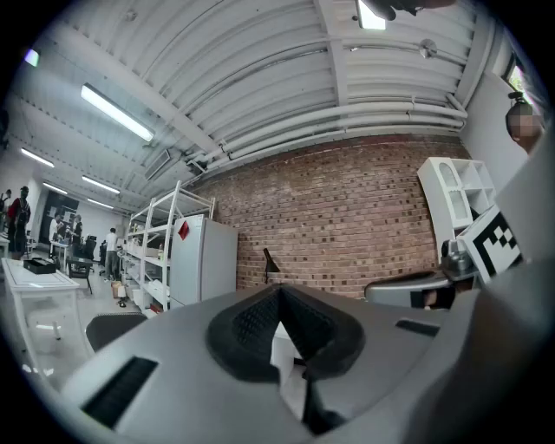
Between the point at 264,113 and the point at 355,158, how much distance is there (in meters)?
1.278

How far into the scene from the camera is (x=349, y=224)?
1163mm

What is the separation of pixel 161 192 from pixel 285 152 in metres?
3.094

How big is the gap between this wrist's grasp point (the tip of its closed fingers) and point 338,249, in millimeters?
1194

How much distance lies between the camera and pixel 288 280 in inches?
49.04

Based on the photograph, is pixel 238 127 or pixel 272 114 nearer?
pixel 272 114

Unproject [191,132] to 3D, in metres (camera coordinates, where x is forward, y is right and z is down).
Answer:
(1.403, -1.203, -1.226)

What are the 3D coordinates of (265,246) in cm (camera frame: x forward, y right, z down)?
(142.8, -14.0, 28.6)

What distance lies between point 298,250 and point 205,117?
2081 millimetres

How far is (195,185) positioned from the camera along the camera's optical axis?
7.528 ft

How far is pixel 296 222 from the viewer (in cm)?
136.8

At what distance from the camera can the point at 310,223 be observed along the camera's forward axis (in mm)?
1309

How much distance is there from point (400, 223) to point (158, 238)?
11.395ft

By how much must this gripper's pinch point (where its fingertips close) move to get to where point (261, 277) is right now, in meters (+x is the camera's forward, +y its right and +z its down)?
(1.245, -0.193, 0.570)

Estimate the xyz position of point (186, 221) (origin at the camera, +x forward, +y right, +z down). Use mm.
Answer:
(1132, -897, 6)

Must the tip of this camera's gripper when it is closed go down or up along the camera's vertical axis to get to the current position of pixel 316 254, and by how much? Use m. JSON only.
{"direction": "down", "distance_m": 0.270}

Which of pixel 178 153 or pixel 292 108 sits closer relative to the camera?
pixel 292 108

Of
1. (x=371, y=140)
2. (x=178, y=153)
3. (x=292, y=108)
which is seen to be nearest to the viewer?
(x=371, y=140)

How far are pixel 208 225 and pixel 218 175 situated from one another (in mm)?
1329

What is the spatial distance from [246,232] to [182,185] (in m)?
1.906

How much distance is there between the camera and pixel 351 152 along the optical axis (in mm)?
1316

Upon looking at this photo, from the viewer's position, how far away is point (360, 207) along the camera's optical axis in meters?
1.156

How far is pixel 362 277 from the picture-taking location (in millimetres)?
1003

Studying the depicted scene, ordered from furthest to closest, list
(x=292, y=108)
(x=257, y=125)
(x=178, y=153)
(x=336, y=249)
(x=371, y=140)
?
(x=178, y=153), (x=257, y=125), (x=292, y=108), (x=371, y=140), (x=336, y=249)

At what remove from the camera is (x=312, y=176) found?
4.666 feet

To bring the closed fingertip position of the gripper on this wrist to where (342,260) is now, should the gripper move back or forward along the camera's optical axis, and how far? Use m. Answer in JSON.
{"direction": "forward", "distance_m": 1.001}
